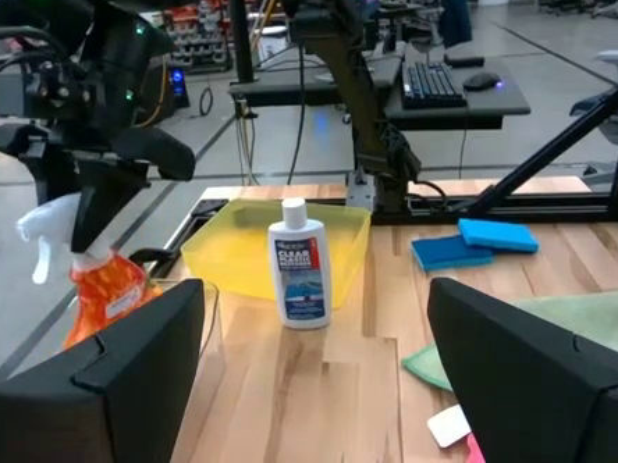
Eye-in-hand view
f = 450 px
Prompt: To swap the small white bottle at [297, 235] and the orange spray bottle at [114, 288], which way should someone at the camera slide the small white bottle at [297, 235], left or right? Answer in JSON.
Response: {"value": "left"}

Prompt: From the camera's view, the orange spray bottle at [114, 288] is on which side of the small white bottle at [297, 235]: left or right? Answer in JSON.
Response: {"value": "left"}

